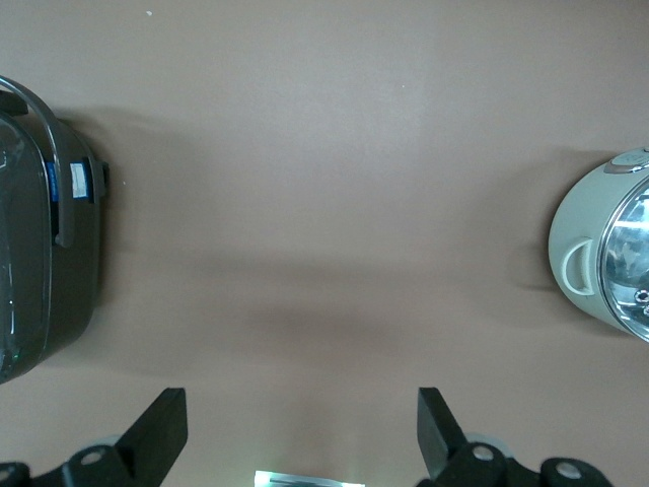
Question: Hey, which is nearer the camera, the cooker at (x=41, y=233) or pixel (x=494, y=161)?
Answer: the cooker at (x=41, y=233)

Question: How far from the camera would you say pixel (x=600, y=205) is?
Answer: 19.2 inches

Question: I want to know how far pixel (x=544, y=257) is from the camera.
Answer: 23.7 inches

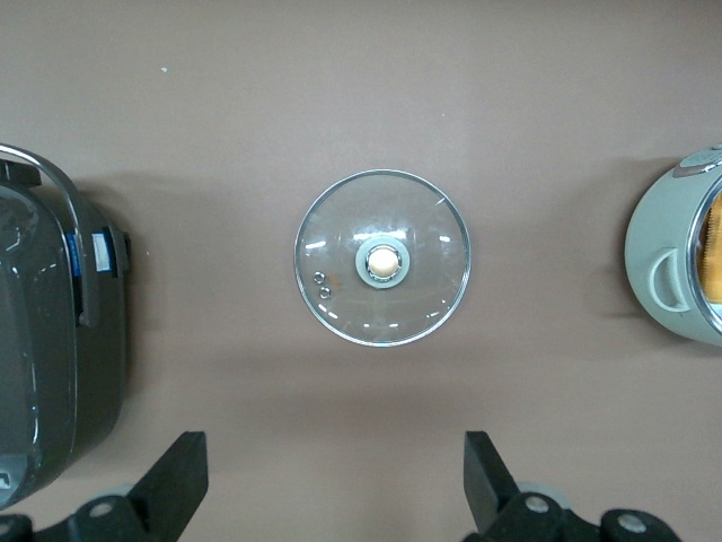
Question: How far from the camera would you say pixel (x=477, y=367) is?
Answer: 24.0 inches

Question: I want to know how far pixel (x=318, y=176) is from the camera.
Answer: 23.2 inches

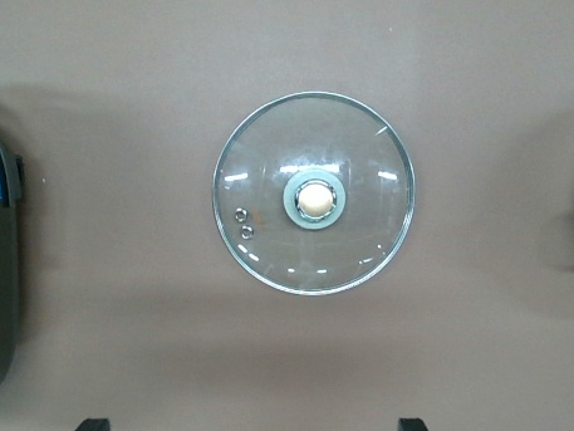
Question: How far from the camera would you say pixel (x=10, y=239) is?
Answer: 20.6 inches

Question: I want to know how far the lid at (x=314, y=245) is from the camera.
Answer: 23.2 inches

